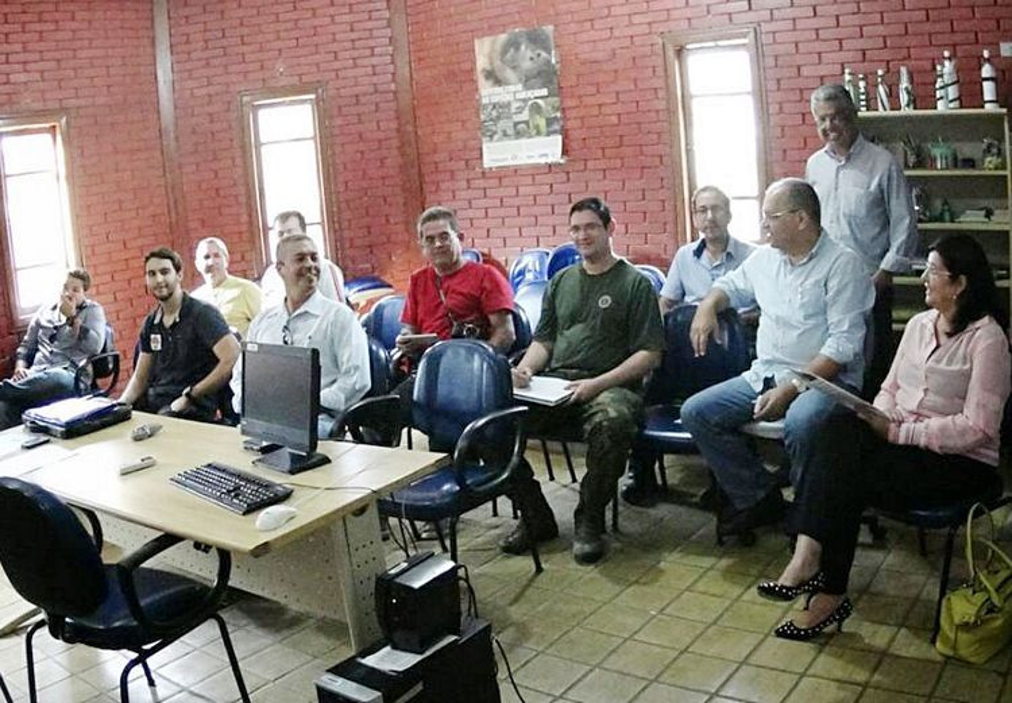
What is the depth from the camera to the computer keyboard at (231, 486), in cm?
333.2
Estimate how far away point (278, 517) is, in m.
2.994
